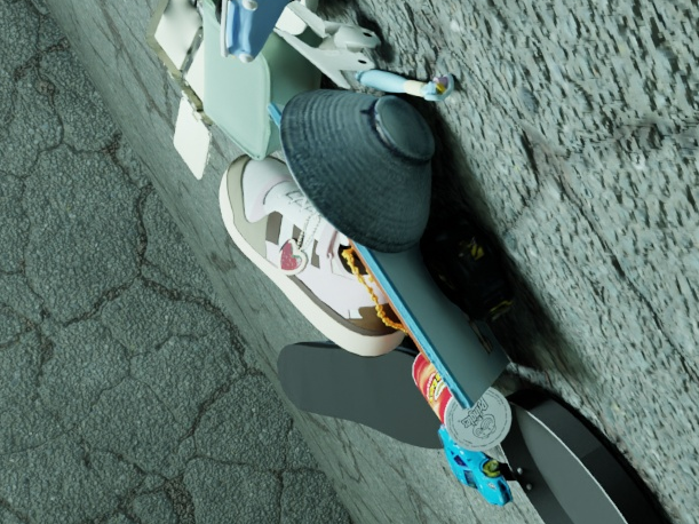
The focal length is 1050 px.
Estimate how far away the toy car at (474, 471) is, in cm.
99.4
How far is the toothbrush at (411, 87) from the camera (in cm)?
72.1
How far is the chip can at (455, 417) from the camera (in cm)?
91.0
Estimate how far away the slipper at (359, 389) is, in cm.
116.2
